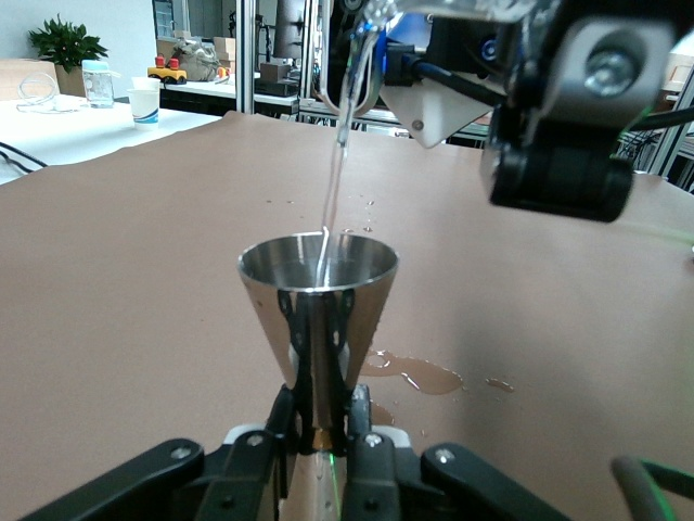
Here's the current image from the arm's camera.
which one closer to camera, the steel jigger at pixel (317, 309) or the surface at (437, 302)?
[A] the steel jigger at pixel (317, 309)
[B] the surface at (437, 302)
A
Guess how far the surface at (528, 496) is from the lens.
[A] 95 millimeters
[B] 205 millimeters
[C] 44 millimeters
[D] 442 millimeters
A
Depth estimate for the surface at (209, 50), please.
[A] 8126 millimeters
[B] 2158 millimeters
[C] 3358 millimeters
[D] 5223 millimeters
B
